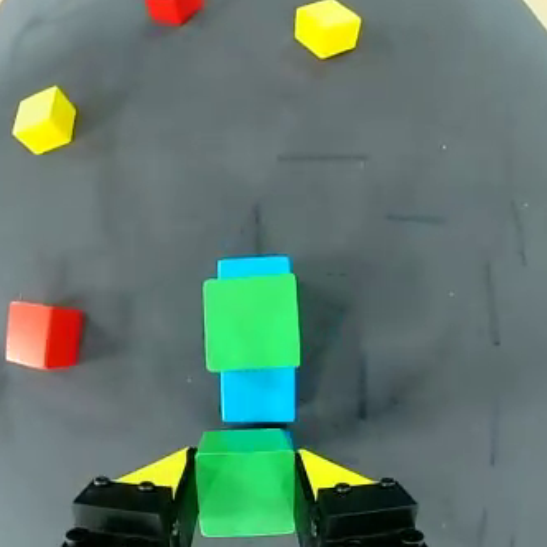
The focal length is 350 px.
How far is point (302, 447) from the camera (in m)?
0.163
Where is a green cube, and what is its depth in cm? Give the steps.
Location: (252, 310)
Edge pixels: (205, 326), (297, 319)
Apparent size = sqrt((297 - 205)^2 + (326 - 319)^2) = 92 px
Physical size: about 2.9 cm
Distance = focal length * physical size / apparent size = 350 * 2.9 / 92 = 11.0 cm
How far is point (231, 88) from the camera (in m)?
0.176
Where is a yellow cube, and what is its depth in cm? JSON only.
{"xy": [43, 124], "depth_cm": 15.4}
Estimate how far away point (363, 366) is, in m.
0.164
